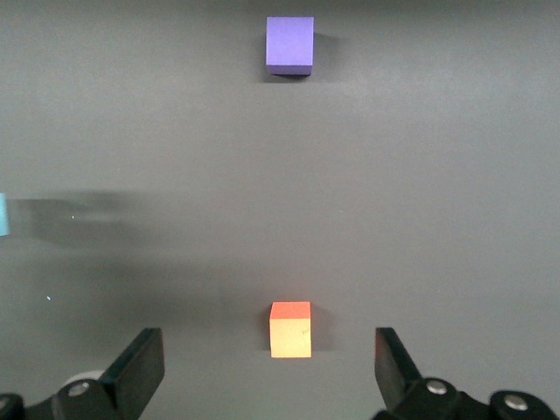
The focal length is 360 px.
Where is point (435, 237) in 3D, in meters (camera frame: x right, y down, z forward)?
(0.240, 0.042, 0.555)

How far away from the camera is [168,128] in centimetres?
55.5

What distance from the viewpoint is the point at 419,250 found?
55.9 cm

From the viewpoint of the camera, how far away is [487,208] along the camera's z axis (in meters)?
0.54

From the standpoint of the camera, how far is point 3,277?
0.61 m

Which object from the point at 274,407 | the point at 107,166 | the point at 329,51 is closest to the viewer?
the point at 329,51

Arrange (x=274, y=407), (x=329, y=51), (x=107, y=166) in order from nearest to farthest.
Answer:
1. (x=329, y=51)
2. (x=107, y=166)
3. (x=274, y=407)

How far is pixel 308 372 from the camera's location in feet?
1.98

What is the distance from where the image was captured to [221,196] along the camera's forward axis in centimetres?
56.6

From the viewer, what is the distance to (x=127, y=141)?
0.56 m

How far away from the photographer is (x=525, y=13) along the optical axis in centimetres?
50.0

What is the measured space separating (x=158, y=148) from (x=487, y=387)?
660 mm

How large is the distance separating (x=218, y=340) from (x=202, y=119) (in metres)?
0.36

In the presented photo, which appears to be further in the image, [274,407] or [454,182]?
[274,407]

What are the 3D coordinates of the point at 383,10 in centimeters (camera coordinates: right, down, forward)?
(14.8, -28.4, 51.2)

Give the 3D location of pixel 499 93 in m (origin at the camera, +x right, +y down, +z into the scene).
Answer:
(0.319, -0.170, 0.518)

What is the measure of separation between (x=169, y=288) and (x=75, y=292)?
0.16 m

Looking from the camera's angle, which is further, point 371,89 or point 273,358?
point 273,358

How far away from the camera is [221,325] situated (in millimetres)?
599

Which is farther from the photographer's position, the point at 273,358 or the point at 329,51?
the point at 273,358

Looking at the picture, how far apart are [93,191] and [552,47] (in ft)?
2.35

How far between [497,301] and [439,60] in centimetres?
38.3

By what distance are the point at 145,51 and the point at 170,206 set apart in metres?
0.23
